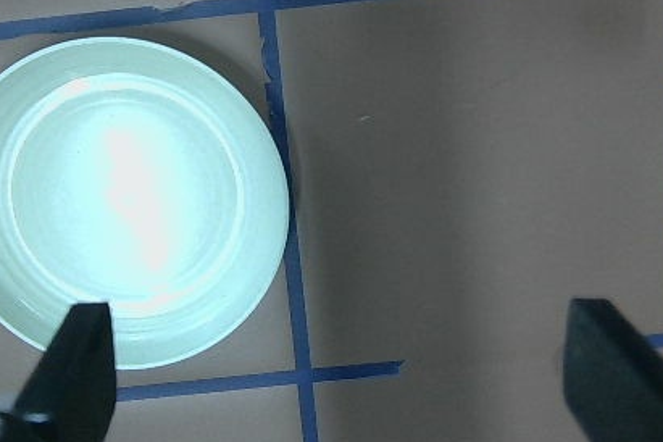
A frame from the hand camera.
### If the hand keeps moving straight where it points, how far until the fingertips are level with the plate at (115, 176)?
about 28.1 cm

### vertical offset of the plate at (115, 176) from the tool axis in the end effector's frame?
down by 4.3 cm

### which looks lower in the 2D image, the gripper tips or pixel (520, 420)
pixel (520, 420)

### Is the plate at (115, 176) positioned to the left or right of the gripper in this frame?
left

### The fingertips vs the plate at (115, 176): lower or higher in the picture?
lower

